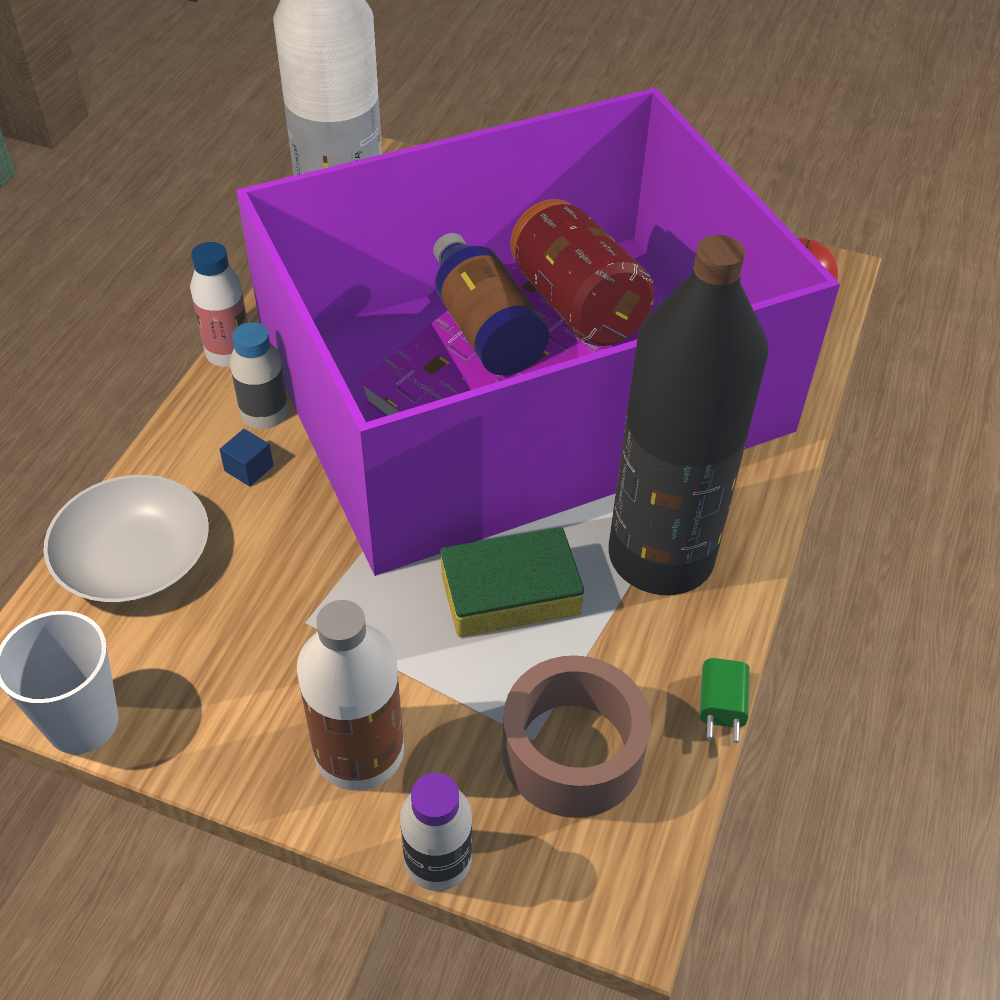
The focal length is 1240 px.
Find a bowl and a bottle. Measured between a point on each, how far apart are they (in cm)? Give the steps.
Bowl: pixel (126, 538), depth ≈ 101.0 cm
Bottle: pixel (216, 301), depth ≈ 108.5 cm
Gap across the image ≈ 21.3 cm
Depth gap = 108.5 - 101.0 = 7.5 cm
Total distance = sqrt(gap across the image^2 + depth gap^2) = sqrt(21.3^2 + 7.5^2) = 22.6 cm
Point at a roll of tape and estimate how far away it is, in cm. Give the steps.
Position in the image: (585, 692)
Edge pixels: (568, 816), (583, 656)
Span in pixels = sqrt((583 - 568)^2 + (816 - 656)^2) = 161 px
Actual span ≈ 11.2 cm
Distance from the camera = focal length * actual span / span in pixels = 1240 * 11.2 / 161 = 86.3 cm
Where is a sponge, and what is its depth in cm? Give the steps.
Position in the image: (511, 581)
Edge pixels: (446, 593), (577, 569)
Span in pixels = sqrt((577 - 446)^2 + (593 - 569)^2) = 133 px
Actual span ≈ 10.4 cm
Distance from the camera = focal length * actual span / span in pixels = 1240 * 10.4 / 133 = 97.0 cm
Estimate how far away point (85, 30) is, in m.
3.289
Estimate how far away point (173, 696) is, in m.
0.922
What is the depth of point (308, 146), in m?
1.155
